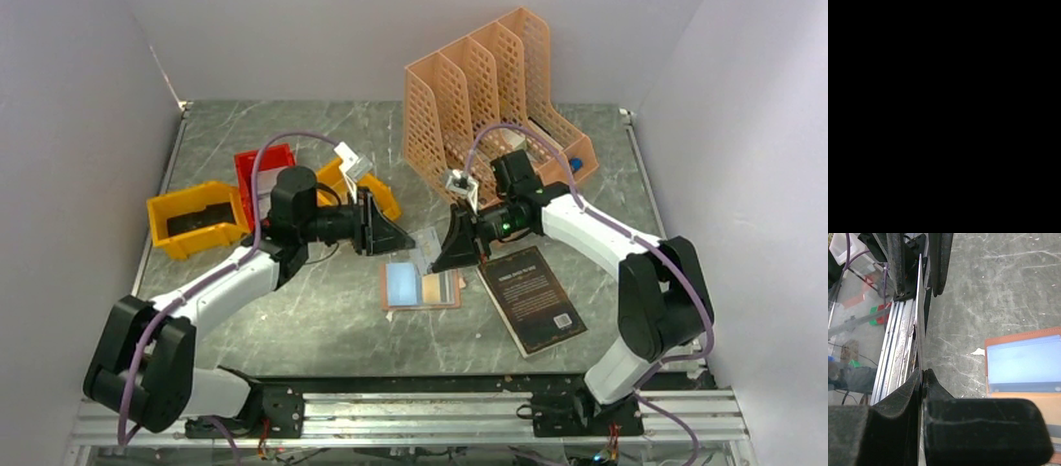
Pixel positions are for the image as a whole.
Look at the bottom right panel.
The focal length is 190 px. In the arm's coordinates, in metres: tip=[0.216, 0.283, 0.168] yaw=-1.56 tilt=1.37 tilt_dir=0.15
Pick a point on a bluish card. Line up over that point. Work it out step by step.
Bluish card: pixel (1028, 362)
Spot straight below the gripper: (993, 401)
Error right in the picture ≈ 0.056 m
Error up in the picture ≈ 0.043 m
Picture right, in the arm's axes = (cos(yaw), sin(yaw)) = (cos(-1.56), sin(-1.56)) = (0.011, -1.000)
Picture up, in the arm's axes = (-sin(yaw), cos(yaw)) = (1.000, 0.011)
Move = error right * picture right + error up * picture up = 0.056 * (0.011, -1.000) + 0.043 * (1.000, 0.011) = (0.044, -0.056) m
Target = tip + move = (0.216, 0.283) + (0.044, -0.056) = (0.260, 0.227) m
Length of the move = sqrt(0.044^2 + (-0.056)^2) = 0.071 m
Lined up to begin with (within 0.02 m)? 0.071 >= 0.02, so no
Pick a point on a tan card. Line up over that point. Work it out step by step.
Tan card: pixel (1057, 411)
Spot straight below the gripper: (993, 401)
Error right in the picture ≈ 0.075 m
Error up in the picture ≈ -0.020 m
Picture right, in the arm's axes = (cos(yaw), sin(yaw)) = (cos(-1.56), sin(-1.56)) = (0.011, -1.000)
Picture up, in the arm's axes = (-sin(yaw), cos(yaw)) = (1.000, 0.011)
Move = error right * picture right + error up * picture up = 0.075 * (0.011, -1.000) + (-0.020) * (1.000, 0.011) = (-0.019, -0.075) m
Target = tip + move = (0.216, 0.283) + (-0.019, -0.075) = (0.197, 0.208) m
Length of the move = sqrt((-0.019)^2 + (-0.075)^2) = 0.077 m
Lined up to begin with (within 0.02 m)? 0.077 >= 0.02, so no
